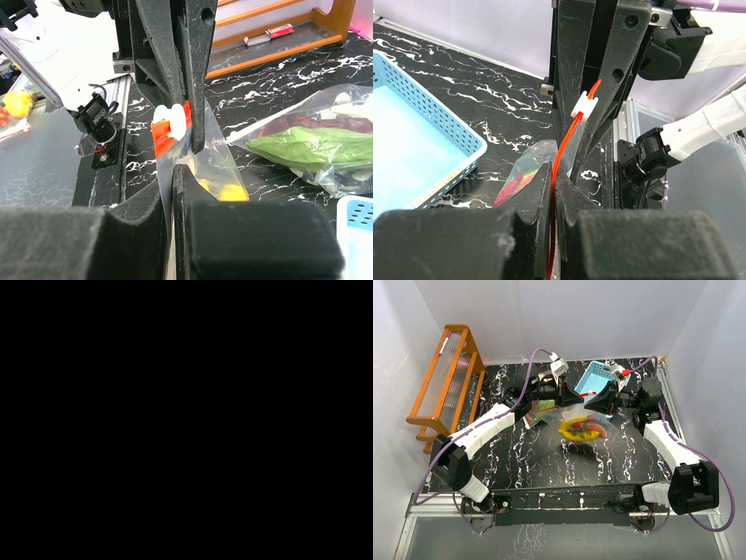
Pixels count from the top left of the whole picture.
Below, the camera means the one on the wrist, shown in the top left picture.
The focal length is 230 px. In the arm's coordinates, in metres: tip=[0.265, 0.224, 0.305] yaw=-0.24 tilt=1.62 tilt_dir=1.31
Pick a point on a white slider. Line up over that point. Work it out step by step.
White slider: pixel (172, 121)
Going straight down, the gripper lands at: (227, 274)
Error right in the picture ≈ 0.011 m (measured in the arm's xy plane; from this camera angle, the point appears left of the landing spot)
Error up in the picture ≈ 0.002 m
Picture right, in the arm's axes = (cos(yaw), sin(yaw)) = (cos(-0.24), sin(-0.24)) = (0.971, -0.238)
Picture up, in the arm's axes = (-sin(yaw), cos(yaw)) = (0.238, 0.971)
Move = error right · picture right + error up · picture up = 0.011 · (0.971, -0.238) + 0.002 · (0.238, 0.971) = (0.011, -0.001) m
Goal = tip + move = (0.265, 0.224) + (0.011, -0.001) = (0.276, 0.223) m
Length of the move = √(0.011² + (-0.001)²) = 0.011 m
Already lined up (within 0.02 m)? 0.011 < 0.02, so yes
